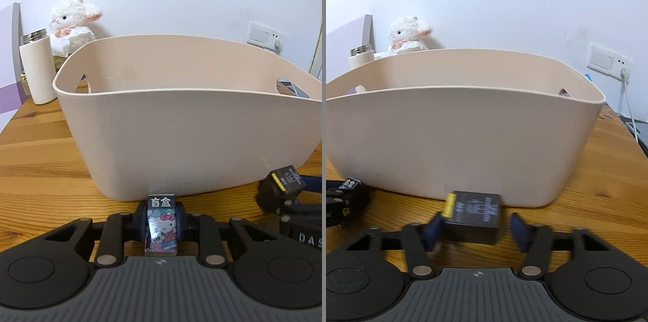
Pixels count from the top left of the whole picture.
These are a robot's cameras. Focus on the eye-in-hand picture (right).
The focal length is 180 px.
Straight-line distance, the tub at 454,138 to the point at 485,217: 6 cm.
The depth at the tub at 454,138 is 11 cm.
From the lens, the yellow strip at 449,205 is about 13 cm away.
The yellow strip at 449,205 and the point at 612,169 sit about 24 cm from each other.
Relative to the camera, the point at 612,169 sits at a depth of 23 cm.
From the viewpoint of this photo, the point at 485,217 is 12 cm away.
